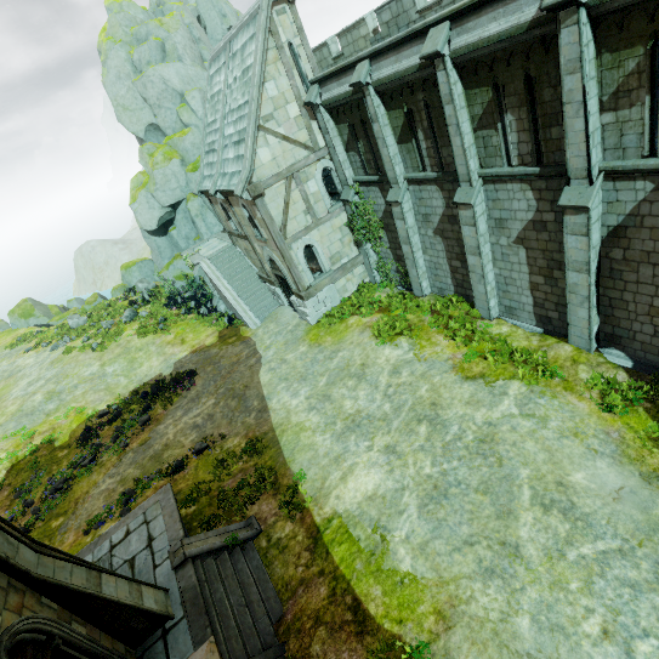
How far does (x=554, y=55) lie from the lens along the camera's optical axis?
353 inches

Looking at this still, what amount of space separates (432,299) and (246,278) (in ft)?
40.6

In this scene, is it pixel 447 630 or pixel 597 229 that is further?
pixel 597 229

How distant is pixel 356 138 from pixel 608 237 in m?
10.8

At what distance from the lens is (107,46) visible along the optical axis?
1127 inches

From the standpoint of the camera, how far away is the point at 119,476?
17.0 metres

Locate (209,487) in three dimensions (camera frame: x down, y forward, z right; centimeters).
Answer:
(547, 1374, -417)

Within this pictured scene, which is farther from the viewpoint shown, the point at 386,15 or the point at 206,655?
the point at 386,15

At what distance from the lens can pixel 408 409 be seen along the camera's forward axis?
1314cm

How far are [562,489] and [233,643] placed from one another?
27.5 feet

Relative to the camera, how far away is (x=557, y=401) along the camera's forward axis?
11.3m

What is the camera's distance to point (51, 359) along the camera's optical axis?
29.4 m

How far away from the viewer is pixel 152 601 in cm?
959

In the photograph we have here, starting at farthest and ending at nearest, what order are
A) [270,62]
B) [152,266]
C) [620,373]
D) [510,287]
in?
[152,266] → [270,62] → [510,287] → [620,373]

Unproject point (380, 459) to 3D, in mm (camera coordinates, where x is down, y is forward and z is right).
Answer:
(3956, 11976, 1568)

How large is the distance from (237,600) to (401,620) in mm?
4213

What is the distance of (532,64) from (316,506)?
13363 mm

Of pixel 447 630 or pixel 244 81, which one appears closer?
pixel 447 630

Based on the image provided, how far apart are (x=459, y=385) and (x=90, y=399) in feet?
70.1

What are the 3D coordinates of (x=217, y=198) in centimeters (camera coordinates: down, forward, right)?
(-760, 2232, -643)

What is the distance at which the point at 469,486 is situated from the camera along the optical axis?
10.1 m

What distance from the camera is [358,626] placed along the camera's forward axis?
8676 mm

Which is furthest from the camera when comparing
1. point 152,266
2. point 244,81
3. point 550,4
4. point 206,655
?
point 152,266
